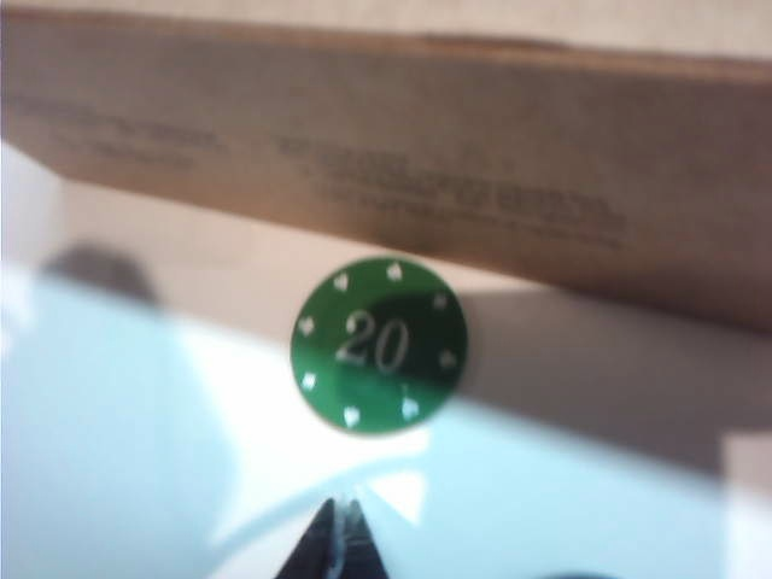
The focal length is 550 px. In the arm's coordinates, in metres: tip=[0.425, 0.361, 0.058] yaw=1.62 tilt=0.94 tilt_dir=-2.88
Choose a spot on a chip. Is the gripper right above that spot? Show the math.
Chip: at (378, 344)
Where the gripper would land: (367, 500)
Gap right in the picture ≈ 0.001 m
Gap up in the picture ≈ 0.030 m
Picture right, in the arm's axes = (cos(yaw), sin(yaw)) = (cos(1.62), sin(1.62)) = (-0.049, 0.999)
Picture up, in the arm's axes = (-sin(yaw), cos(yaw)) = (-0.999, -0.049)
Move = gap right × picture right + gap up × picture up = 0.001 × (-0.049, 0.999) + 0.030 × (-0.999, -0.049) = (-0.030, 0.000) m
Target = tip + move = (0.425, 0.361) + (-0.030, 0.000) = (0.395, 0.361) m
Distance to move = √((-0.030)² + 0.000²) = 0.030 m
Lined up (within 0.02 m)? 0.030 ≥ 0.02, so no
